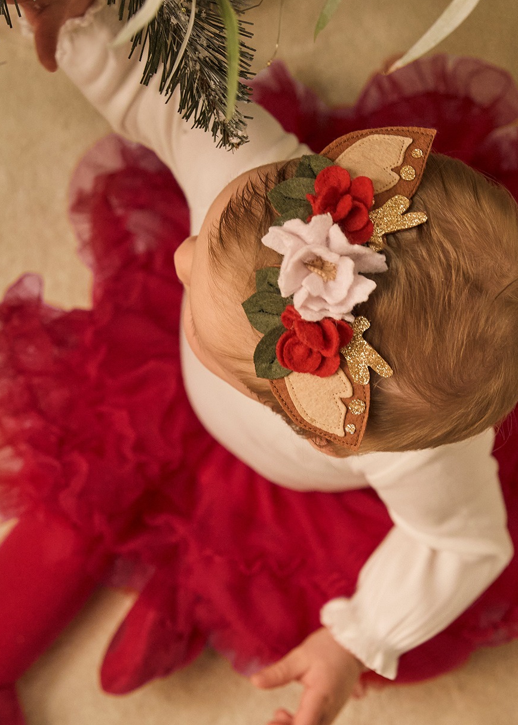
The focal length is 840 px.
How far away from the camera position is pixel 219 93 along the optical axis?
1.72ft

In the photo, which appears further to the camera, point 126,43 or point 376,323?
point 126,43

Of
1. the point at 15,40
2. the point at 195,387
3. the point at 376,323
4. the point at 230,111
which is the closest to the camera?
the point at 230,111

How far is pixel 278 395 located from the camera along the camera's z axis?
0.57 m

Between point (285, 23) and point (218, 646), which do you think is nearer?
point (218, 646)

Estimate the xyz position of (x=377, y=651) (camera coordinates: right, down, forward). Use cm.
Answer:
(11, 28, 82)

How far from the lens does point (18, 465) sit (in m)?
0.91

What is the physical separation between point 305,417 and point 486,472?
0.88 ft

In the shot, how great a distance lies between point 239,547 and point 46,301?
419mm

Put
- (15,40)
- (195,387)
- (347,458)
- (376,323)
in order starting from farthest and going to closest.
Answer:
(15,40) → (195,387) → (347,458) → (376,323)

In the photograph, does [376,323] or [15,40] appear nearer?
[376,323]

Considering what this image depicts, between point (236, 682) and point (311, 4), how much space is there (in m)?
0.86

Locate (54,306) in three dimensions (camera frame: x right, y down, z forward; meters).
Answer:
(-0.24, -0.07, 1.01)

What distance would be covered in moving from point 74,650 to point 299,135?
26.0 inches

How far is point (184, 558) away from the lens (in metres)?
0.89

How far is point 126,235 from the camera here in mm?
919

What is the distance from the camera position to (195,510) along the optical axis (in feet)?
2.93

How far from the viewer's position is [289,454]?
79cm

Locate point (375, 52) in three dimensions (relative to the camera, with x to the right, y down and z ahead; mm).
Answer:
(154, -410, 1099)

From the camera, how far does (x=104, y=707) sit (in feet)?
3.36

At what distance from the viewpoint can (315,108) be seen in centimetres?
95

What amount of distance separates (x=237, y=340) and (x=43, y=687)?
63 centimetres

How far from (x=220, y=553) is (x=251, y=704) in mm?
263
